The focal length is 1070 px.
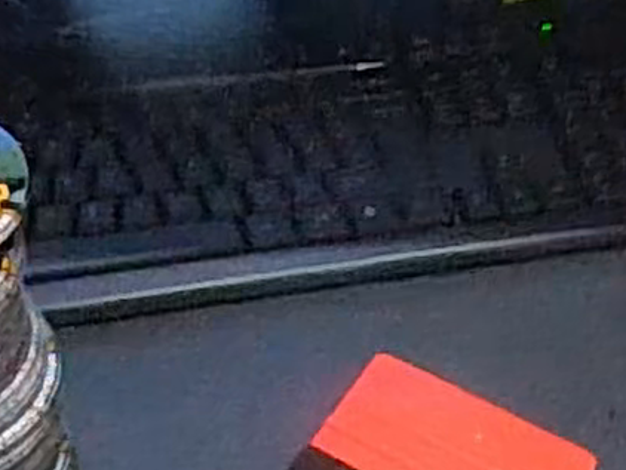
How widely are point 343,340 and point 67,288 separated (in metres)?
0.12

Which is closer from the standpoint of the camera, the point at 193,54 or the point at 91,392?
the point at 91,392

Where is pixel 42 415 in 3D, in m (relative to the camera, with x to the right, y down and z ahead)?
(-0.091, 0.061, 0.355)

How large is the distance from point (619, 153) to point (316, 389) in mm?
201

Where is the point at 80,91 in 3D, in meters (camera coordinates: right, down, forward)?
(-0.111, -0.068, 0.516)

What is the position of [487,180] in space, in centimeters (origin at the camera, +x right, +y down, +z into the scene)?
(8.2, -2.6, 50.6)

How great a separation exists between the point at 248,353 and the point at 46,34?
18.5 centimetres

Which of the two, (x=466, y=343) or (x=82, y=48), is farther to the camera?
(x=82, y=48)

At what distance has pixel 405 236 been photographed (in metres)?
0.48

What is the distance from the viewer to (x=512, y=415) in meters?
0.43

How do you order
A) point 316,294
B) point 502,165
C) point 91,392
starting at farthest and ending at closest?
point 502,165, point 316,294, point 91,392

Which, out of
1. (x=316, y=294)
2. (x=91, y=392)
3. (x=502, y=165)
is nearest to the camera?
(x=91, y=392)

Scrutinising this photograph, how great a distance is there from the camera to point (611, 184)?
514 mm

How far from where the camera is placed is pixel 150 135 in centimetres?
50.5

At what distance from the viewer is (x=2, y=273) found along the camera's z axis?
0.32 meters

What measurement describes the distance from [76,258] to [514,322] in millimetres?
192

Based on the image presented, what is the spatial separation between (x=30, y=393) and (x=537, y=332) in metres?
0.23

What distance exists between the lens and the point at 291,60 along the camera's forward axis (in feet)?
1.74

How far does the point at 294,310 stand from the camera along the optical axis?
0.46 metres

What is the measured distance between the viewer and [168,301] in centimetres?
45.4

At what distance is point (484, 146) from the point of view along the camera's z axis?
51.8cm

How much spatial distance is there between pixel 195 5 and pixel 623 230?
0.23 metres
